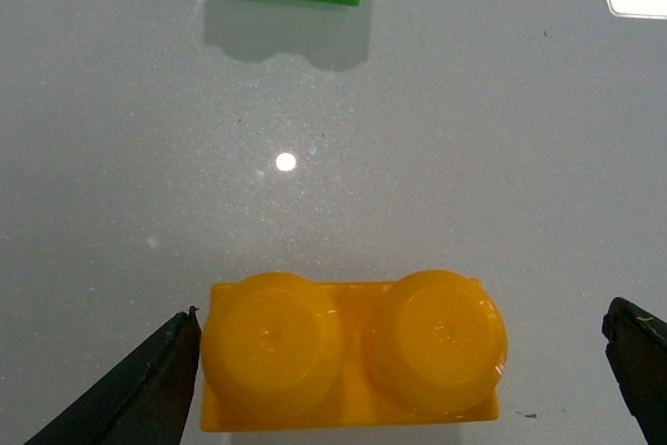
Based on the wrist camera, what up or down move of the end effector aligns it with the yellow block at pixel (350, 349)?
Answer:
0.6 cm down
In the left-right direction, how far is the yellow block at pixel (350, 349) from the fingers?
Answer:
0.8 cm to the left
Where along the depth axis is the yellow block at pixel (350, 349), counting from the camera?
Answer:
roughly 10.0 cm
